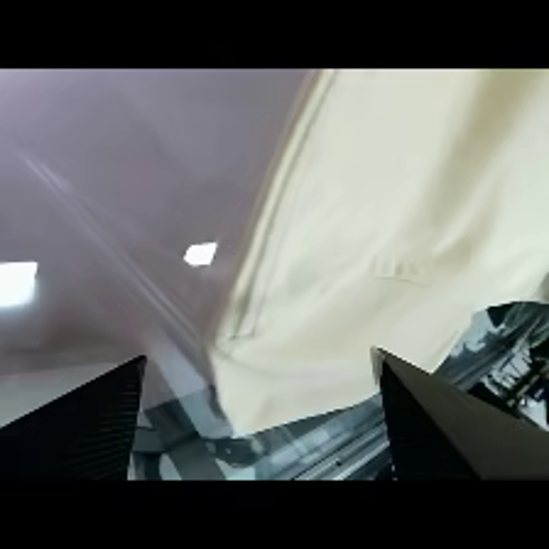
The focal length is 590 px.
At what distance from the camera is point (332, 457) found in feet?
1.71

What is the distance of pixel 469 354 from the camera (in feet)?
2.43

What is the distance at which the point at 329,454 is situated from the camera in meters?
0.51

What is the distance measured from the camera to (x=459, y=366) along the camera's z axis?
73.8 cm
